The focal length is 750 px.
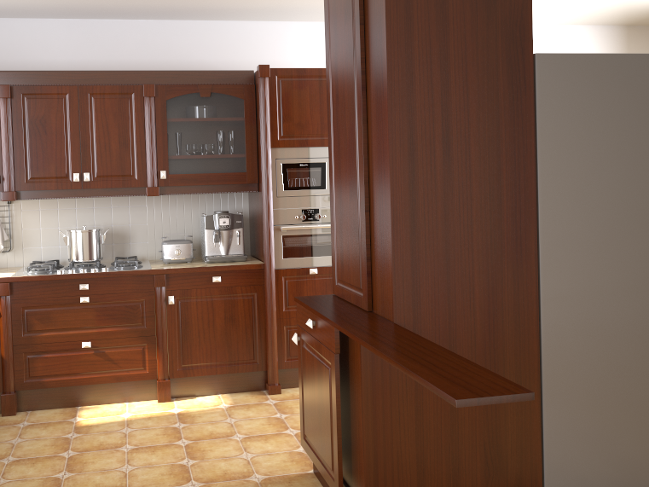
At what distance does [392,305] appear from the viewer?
2.71 metres

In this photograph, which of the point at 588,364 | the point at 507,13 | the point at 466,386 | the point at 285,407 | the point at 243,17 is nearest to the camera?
the point at 466,386

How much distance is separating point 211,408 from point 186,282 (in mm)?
764

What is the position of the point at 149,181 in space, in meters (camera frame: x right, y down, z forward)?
(-1.08, -0.38, 4.59)

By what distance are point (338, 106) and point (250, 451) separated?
5.72 feet

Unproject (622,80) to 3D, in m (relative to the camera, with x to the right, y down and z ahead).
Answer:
(1.12, -0.61, 2.88)

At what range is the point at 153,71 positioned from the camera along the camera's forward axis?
4.59m

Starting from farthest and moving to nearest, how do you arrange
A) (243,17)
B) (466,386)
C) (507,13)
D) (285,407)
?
(243,17)
(285,407)
(507,13)
(466,386)

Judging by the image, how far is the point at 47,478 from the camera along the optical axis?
3413mm

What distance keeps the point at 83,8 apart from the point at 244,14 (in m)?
1.05

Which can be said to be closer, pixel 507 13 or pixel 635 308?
pixel 507 13

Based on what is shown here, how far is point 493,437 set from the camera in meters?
2.84

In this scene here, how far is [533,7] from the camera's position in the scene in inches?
202

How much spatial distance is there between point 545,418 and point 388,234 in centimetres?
92

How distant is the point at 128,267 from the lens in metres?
4.58

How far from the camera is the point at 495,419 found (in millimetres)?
2840

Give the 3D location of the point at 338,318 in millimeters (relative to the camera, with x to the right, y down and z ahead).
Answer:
(49, 276, 2808)

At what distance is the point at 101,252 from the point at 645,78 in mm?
3254

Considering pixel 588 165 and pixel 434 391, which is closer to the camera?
pixel 434 391

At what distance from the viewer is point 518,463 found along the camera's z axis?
9.44 feet

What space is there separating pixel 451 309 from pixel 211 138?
243cm

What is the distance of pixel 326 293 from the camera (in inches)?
190

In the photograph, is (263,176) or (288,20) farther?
(288,20)
